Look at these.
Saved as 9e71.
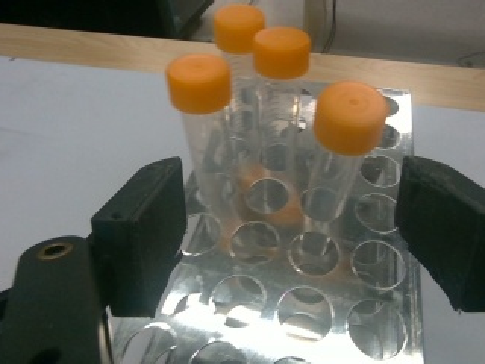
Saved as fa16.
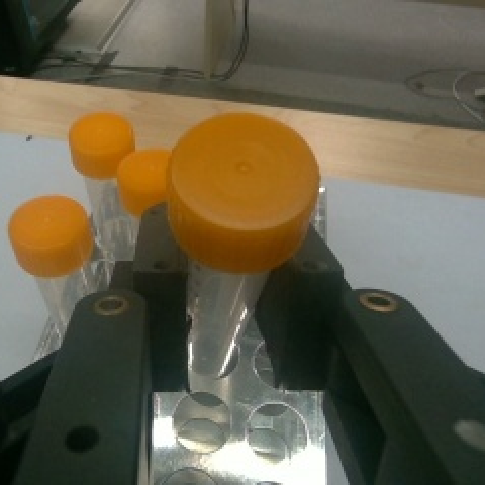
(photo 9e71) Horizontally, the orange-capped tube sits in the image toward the right.
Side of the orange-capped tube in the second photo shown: left.
